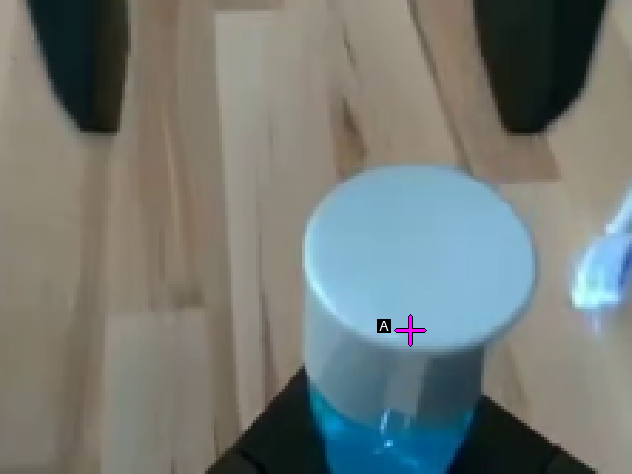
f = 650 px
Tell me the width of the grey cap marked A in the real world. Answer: ~0.021 m.
